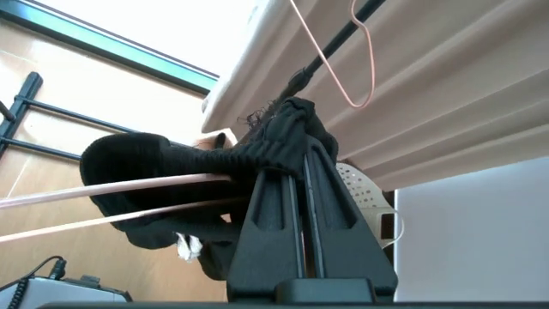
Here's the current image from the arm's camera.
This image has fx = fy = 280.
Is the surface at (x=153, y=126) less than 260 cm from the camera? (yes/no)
Yes
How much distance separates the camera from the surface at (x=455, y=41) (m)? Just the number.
0.588
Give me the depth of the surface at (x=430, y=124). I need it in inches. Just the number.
33.1
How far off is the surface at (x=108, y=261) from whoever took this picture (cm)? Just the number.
98.8
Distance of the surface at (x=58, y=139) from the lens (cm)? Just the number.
102.6
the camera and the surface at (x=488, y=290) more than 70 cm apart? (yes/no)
Yes
